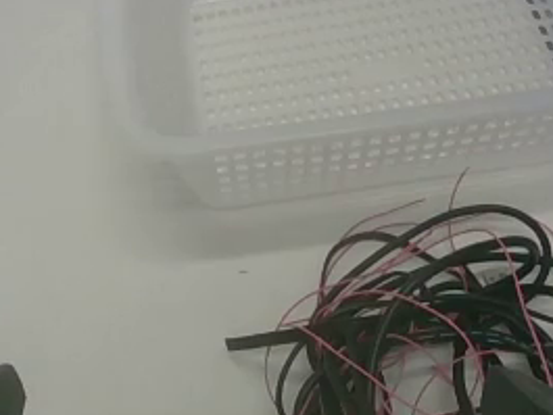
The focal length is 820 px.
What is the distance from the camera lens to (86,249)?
50.3 centimetres

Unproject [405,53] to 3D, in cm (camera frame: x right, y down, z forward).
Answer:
(9.1, -10.8, 59.1)

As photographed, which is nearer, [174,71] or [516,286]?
[516,286]

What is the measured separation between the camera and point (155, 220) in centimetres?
51.3

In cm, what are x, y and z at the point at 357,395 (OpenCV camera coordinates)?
(4.0, 9.2, 39.3)

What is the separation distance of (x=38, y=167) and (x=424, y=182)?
0.255m

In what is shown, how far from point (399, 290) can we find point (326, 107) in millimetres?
170

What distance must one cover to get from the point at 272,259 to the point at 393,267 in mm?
72

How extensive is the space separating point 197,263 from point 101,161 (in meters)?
0.109

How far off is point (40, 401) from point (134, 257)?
0.104 meters

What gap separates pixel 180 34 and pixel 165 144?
203 millimetres

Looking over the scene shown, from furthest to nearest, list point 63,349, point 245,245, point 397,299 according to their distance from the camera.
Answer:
point 245,245 → point 63,349 → point 397,299

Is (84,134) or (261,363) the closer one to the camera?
(261,363)

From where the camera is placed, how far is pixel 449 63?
58.3cm

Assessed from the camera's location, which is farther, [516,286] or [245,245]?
[245,245]

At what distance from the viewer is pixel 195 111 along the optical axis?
56.5 centimetres

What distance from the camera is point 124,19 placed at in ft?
1.560

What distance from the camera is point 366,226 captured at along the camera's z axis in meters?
0.502

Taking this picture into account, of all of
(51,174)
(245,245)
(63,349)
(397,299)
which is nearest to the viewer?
(397,299)

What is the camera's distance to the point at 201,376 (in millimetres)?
446

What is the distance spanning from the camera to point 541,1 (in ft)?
2.017

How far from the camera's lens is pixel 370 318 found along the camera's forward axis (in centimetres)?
42.0

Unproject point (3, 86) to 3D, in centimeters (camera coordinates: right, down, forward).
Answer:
(-20.0, -8.8, 59.8)
